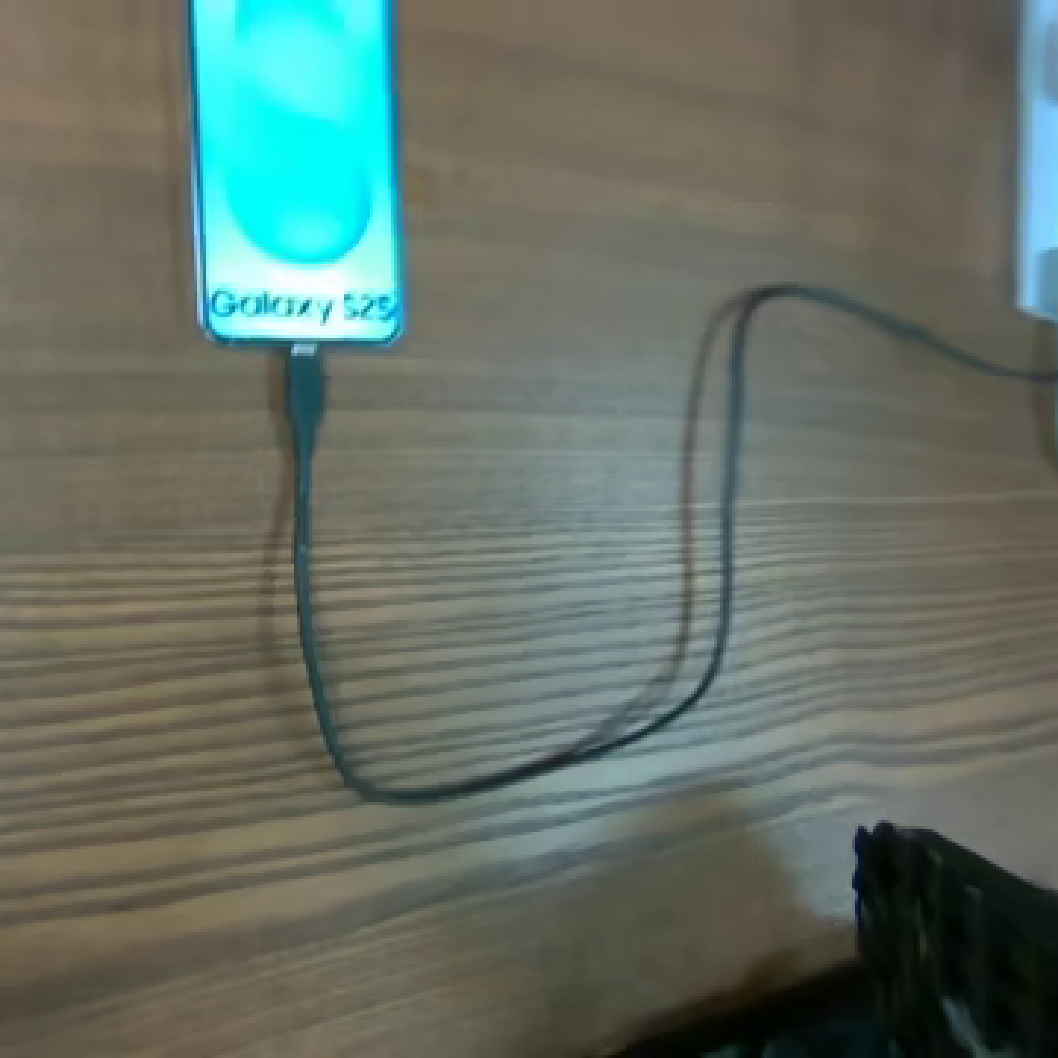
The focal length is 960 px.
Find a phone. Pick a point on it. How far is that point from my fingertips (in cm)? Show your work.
Where the fingertips would meet: at (431, 869), depth ≈ 9.5 cm
Phone: at (292, 57), depth ≈ 31.1 cm
Forward = object depth - fingertip depth = 31.1 - 9.5 = 21.6 cm
Right of the fingertips ≈ -4.8 cm
Down from the fingertips ≈ -19.0 cm
Total distance = sqrt(forward^2 + right^2 + down^2) = sqrt(21.6^2 + (-4.8)^2 + (-19.0)^2) = 29.2 cm
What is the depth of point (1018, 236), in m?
0.490
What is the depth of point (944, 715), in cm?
48.6
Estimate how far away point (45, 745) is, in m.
0.298
